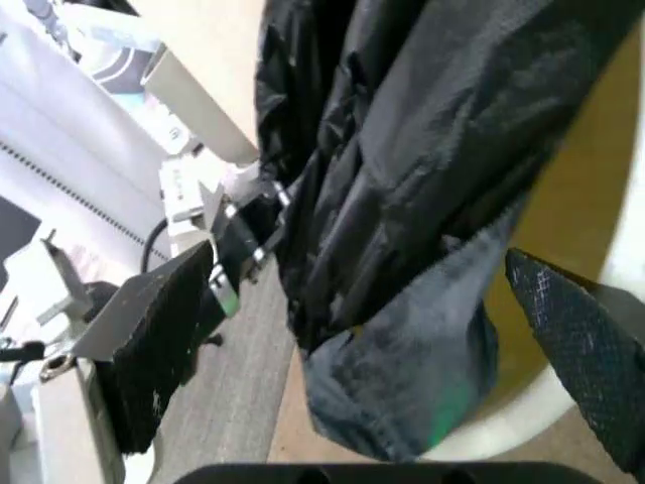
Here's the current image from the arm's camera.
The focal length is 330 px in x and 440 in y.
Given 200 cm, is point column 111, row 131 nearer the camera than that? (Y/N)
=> Y
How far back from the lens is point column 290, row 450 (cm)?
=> About 72.3 cm.
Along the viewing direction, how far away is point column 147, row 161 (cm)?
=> That's 122.6 cm.
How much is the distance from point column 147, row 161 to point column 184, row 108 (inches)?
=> Around 11.1 in.
